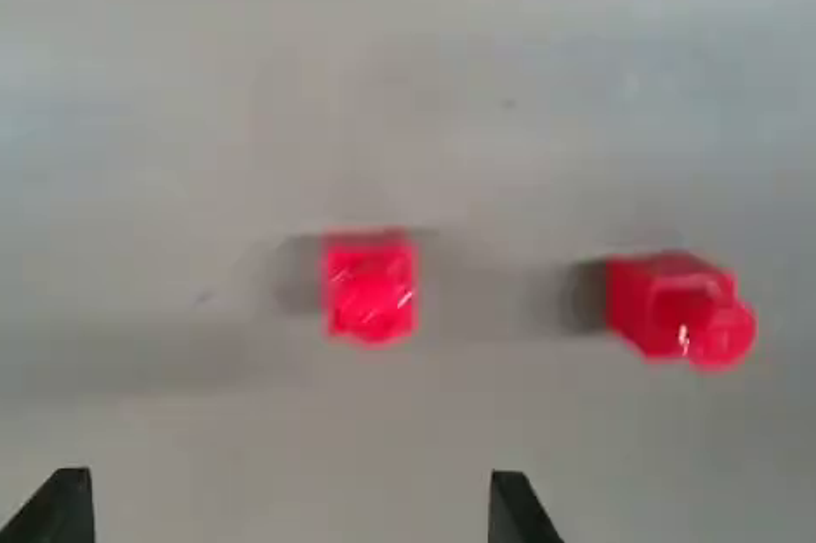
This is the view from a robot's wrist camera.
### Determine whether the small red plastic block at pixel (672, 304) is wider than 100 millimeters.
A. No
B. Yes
A

